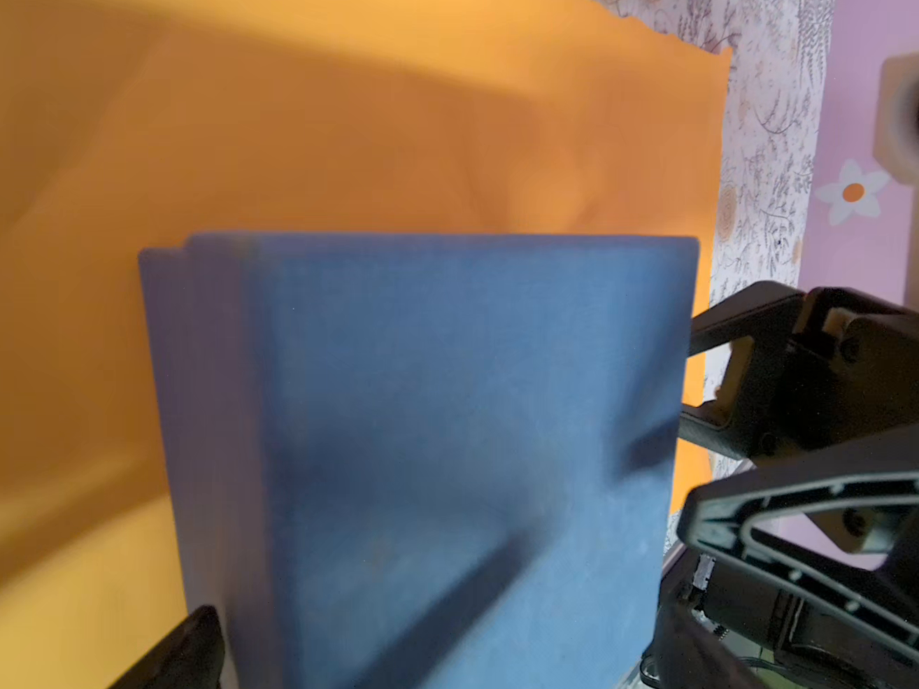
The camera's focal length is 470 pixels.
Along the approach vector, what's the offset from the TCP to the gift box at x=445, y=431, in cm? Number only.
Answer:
0.7
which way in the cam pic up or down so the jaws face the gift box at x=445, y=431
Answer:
up
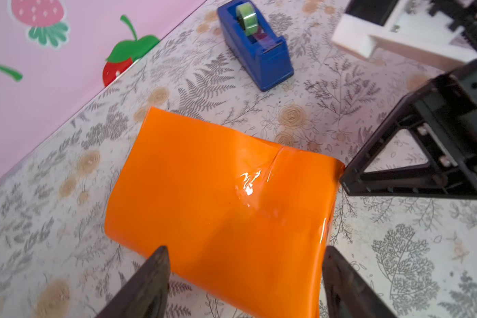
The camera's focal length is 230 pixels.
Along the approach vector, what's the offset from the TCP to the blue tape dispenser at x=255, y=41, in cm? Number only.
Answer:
30.6
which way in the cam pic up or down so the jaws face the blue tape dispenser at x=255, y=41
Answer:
up
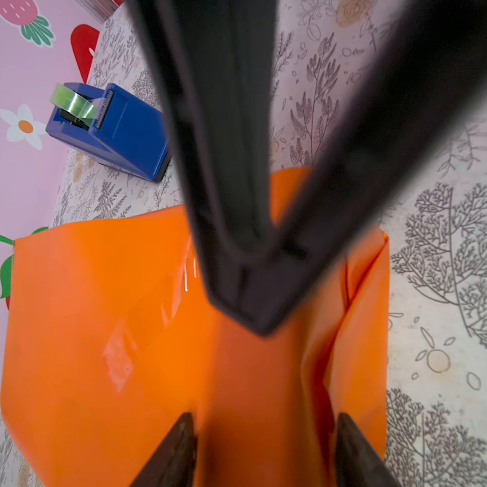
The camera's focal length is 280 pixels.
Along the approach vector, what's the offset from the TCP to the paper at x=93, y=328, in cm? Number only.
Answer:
4.2
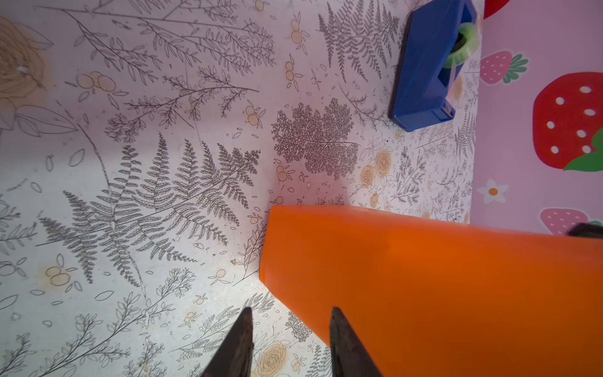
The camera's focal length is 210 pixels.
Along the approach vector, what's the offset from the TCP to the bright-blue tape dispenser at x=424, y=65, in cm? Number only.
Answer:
26.4
